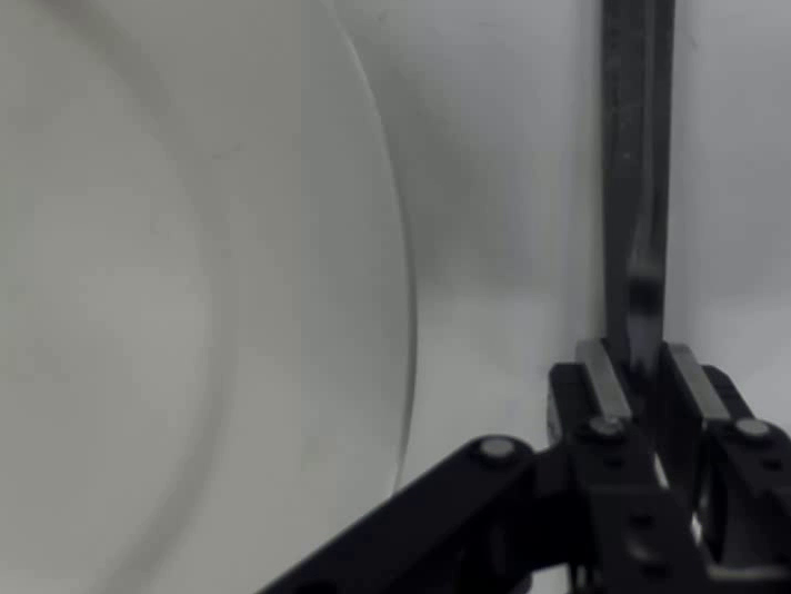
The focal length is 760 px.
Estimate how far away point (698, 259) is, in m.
0.166
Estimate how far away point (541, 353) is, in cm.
16.8
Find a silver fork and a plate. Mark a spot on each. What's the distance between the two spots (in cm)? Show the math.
Silver fork: pixel (637, 126), depth: about 15.8 cm
Plate: pixel (308, 181), depth: about 15.0 cm
Difference across the image: about 6.8 cm
Depth difference = 15.8 - 15.0 = 0.8 cm
Distance = sqrt(difference across the image^2 + depth difference^2) = sqrt(6.8^2 + 0.8^2) = 6.8 cm
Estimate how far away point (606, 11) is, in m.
0.157
